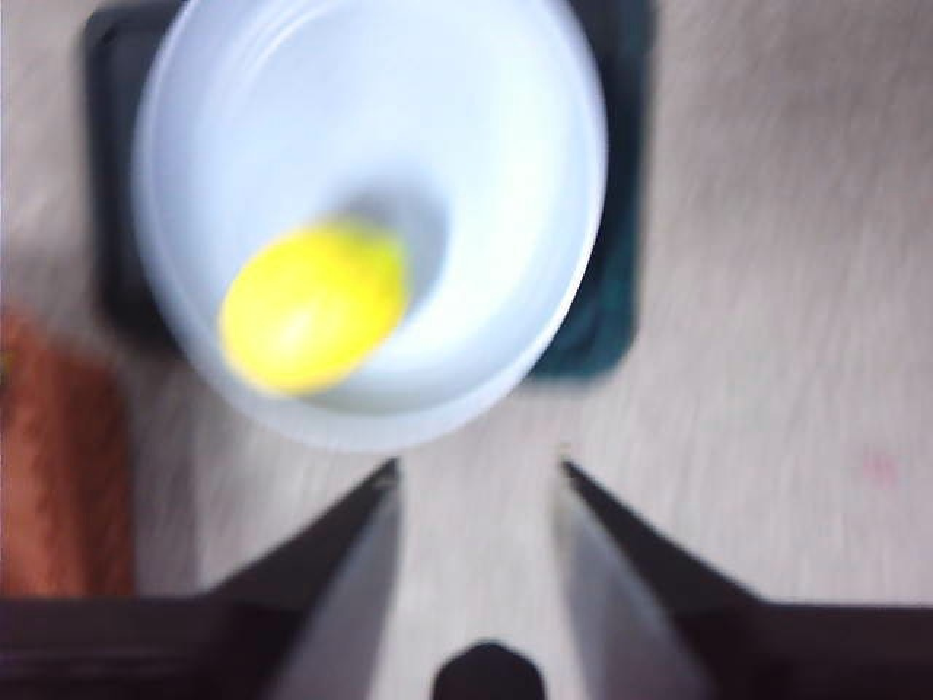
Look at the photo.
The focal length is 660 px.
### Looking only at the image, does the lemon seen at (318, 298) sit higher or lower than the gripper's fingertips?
higher

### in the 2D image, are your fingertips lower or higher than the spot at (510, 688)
higher

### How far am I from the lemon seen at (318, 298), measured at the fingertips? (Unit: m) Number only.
0.123

